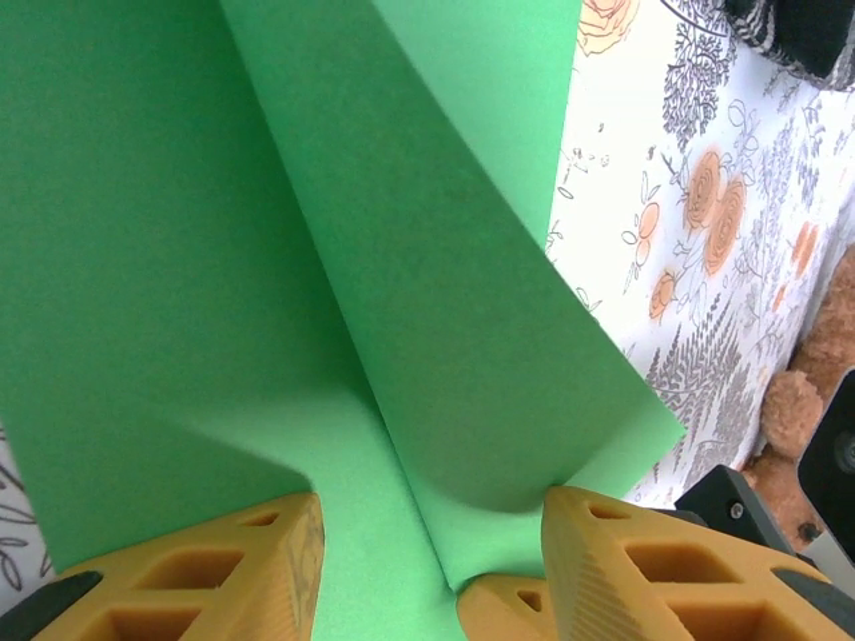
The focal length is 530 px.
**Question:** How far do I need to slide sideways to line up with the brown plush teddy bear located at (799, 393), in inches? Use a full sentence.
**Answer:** The sideways correction needed to align the end effector with the brown plush teddy bear located at (799, 393) is 11.8 inches to the right.

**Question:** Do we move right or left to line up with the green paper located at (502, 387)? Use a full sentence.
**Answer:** To grasp the green paper located at (502, 387), the jaws have to slide right.

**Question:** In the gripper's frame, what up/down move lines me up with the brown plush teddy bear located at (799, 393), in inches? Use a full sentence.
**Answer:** The TCP, moving up or down in the gripper frame to center on the brown plush teddy bear located at (799, 393), needs to go 6.4 inches down.

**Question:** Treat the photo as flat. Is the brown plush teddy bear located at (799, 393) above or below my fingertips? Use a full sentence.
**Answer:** In the photo, the brown plush teddy bear located at (799, 393) is above the fingertips.

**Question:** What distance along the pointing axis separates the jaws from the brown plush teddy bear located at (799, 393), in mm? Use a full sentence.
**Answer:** Along the gripper's pointing direction, the brown plush teddy bear located at (799, 393) lies ahead of the fingertips by 289 millimeters.

